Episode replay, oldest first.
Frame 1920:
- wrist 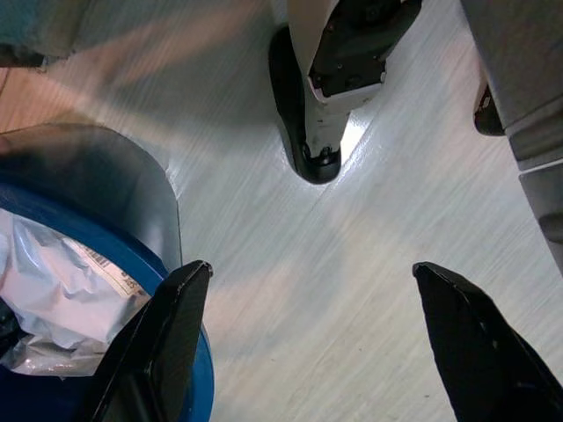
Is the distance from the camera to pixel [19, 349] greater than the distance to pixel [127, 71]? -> No.
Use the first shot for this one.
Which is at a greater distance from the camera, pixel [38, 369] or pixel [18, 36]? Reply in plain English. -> From the camera's viewpoint, the farther of pixel [38, 369] and pixel [18, 36] is pixel [18, 36].
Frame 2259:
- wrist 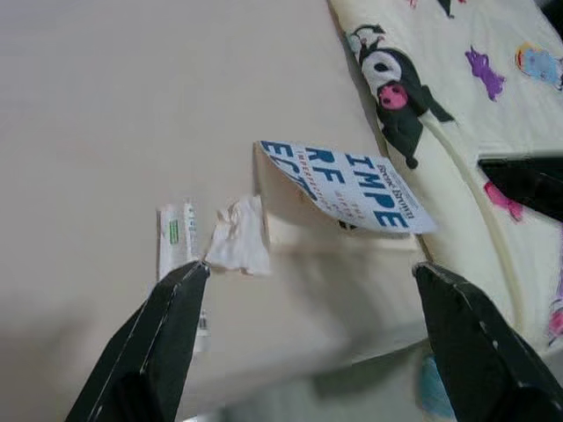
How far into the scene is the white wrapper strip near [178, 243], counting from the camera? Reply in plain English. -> The z-distance from the camera to the white wrapper strip near [178, 243] is 33 centimeters.
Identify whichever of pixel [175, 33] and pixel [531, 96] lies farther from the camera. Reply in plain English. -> Of pixel [175, 33] and pixel [531, 96], the more remote from the camera is pixel [531, 96].
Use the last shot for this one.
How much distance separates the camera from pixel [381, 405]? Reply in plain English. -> Pixel [381, 405] sits 81 centimeters from the camera.
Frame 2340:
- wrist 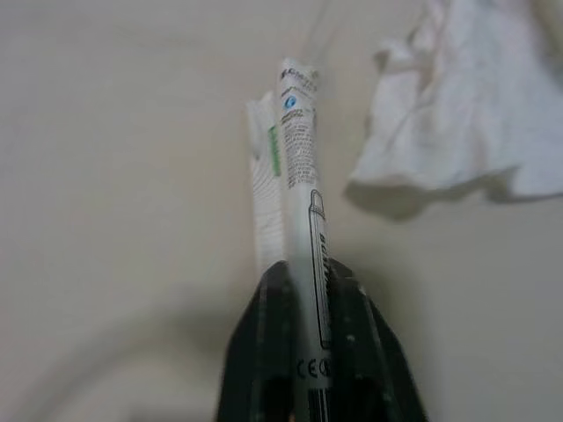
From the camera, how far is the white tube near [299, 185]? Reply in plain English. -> In this image, the depth of the white tube near [299, 185] is roughly 9 centimeters.
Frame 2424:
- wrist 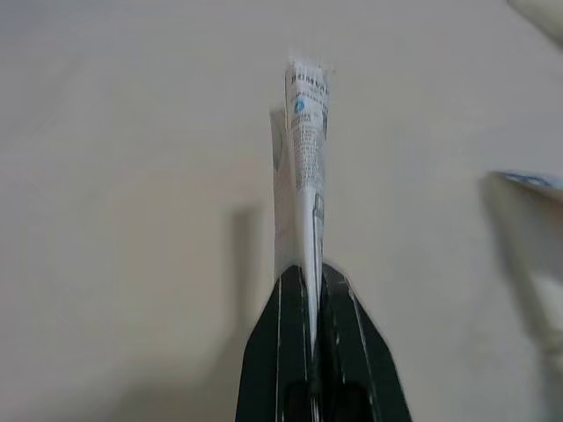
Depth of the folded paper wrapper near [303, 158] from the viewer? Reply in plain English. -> Looking through the camera, the folded paper wrapper near [303, 158] is about 12 centimeters away.
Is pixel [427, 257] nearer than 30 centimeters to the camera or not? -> Yes.
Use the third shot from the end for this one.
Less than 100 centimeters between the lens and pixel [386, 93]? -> Yes.
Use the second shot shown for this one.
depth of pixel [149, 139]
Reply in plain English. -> The distance between the lens and pixel [149, 139] is 37 centimeters.
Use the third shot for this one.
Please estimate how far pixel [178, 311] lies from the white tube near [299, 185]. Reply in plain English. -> The real-world distance between pixel [178, 311] and the white tube near [299, 185] is approximately 5 centimeters.
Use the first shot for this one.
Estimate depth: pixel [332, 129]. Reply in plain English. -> Looking through the camera, pixel [332, 129] is about 40 centimeters away.
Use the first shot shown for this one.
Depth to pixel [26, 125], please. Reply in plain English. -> Relative to the camera, pixel [26, 125] sits at a depth of 45 centimeters.
